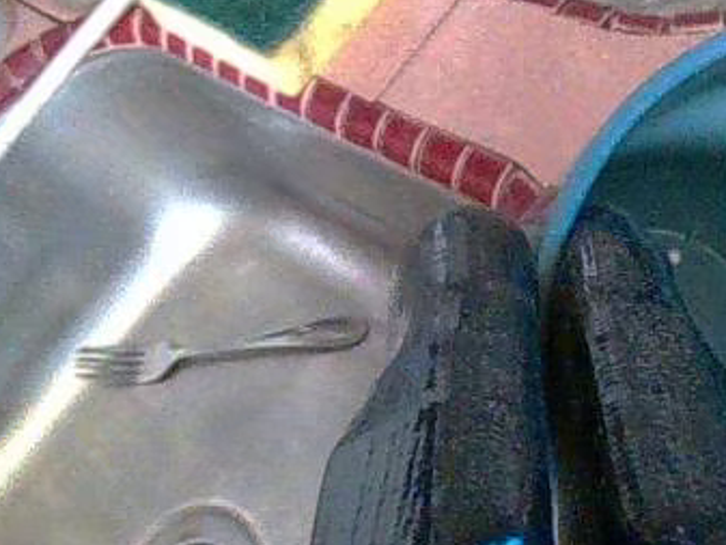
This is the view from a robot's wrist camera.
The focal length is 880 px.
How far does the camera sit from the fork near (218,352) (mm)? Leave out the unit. 480
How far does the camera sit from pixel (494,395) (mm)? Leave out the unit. 60
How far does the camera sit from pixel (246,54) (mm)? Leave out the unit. 340
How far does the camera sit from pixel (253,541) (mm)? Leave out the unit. 438
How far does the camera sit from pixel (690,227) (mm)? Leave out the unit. 129
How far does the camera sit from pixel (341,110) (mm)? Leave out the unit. 334
